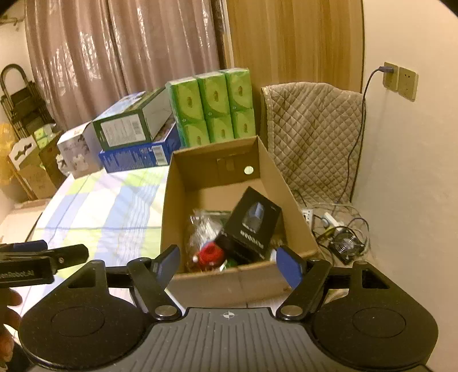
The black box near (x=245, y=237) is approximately 7.8 cm in width.
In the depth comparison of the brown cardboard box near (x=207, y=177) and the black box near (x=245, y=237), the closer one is the black box.
